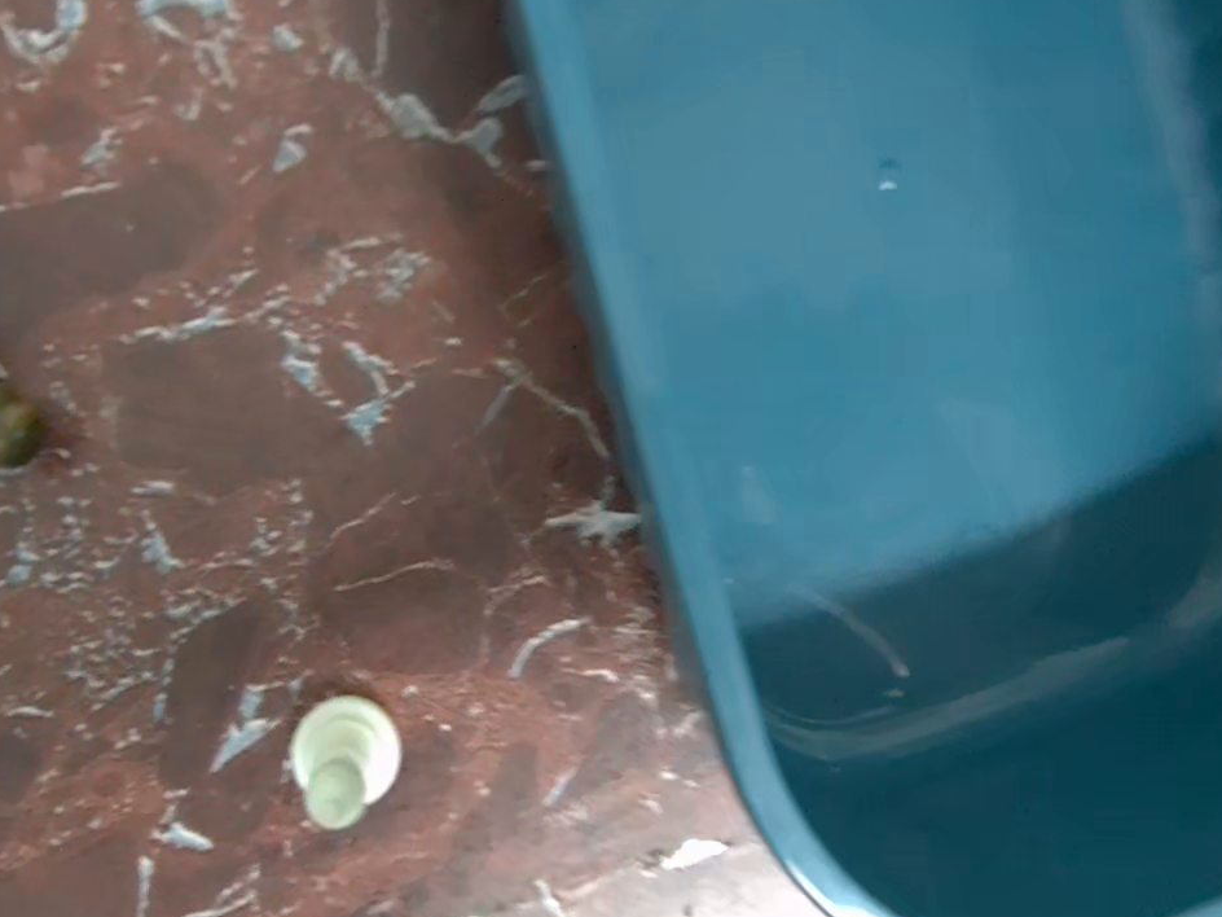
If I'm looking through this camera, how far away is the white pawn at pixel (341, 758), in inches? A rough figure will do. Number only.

6

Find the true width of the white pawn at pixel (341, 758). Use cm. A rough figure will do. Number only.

2

